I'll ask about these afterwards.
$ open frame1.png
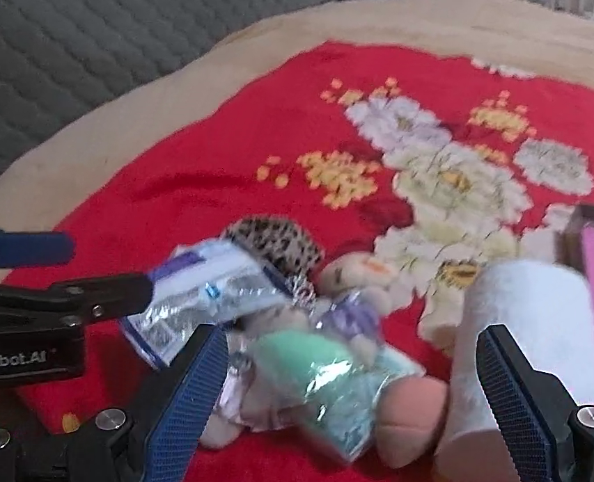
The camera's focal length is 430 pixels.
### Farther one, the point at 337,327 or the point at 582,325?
Farther: the point at 337,327

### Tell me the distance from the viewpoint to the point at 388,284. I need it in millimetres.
It's about 292 millimetres away.

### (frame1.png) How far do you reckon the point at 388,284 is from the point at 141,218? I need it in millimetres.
It comes to 241 millimetres.

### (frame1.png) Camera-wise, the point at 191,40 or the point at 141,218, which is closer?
That's the point at 141,218.

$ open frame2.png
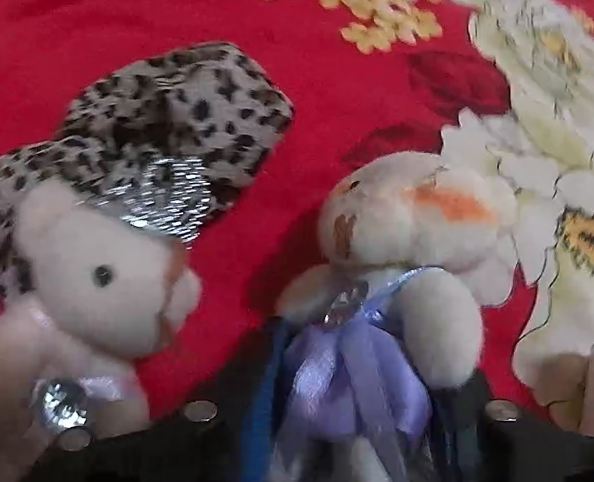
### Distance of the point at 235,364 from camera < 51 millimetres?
no

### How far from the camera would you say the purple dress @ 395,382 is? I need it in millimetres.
The camera is 83 millimetres from the purple dress @ 395,382.

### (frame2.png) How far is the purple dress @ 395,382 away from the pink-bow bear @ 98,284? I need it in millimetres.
Approximately 67 millimetres.

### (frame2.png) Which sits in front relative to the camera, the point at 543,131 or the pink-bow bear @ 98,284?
I'd say the pink-bow bear @ 98,284.

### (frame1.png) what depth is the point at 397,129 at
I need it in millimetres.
Looks like 525 millimetres.

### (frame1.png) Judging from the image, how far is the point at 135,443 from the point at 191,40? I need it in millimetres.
It's about 875 millimetres.

